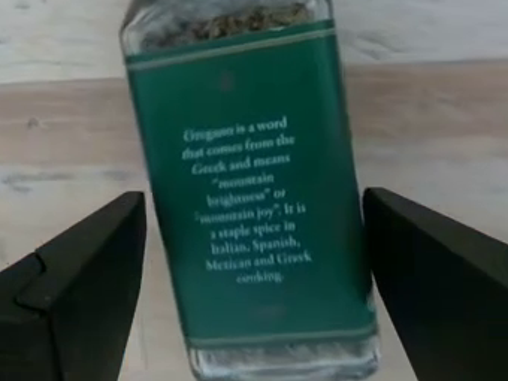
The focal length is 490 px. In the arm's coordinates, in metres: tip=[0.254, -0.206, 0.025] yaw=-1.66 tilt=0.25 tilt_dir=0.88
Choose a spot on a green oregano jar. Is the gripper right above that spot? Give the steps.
Green oregano jar: pixel (244, 115)
Spot straight below the gripper: (248, 204)
Gap right in the image ≈ 0.001 m
Gap up in the image ≈ 0.023 m
Image right, in the arm's axes = (cos(yaw), sin(yaw)) = (cos(-1.66), sin(-1.66)) = (-0.089, -0.996)
Image up, in the arm's axes = (-sin(yaw), cos(yaw)) = (0.996, -0.089)
Move = gap right · image right + gap up · image up = 0.001 · (-0.089, -0.996) + 0.023 · (0.996, -0.089) = (0.023, -0.003) m
Goal = tip + move = (0.254, -0.206) + (0.023, -0.003) = (0.277, -0.209) m
Distance to move = √(0.023² + (-0.003)²) = 0.023 m
Lined up (within 0.02 m)? 0.023 ≥ 0.02, so no
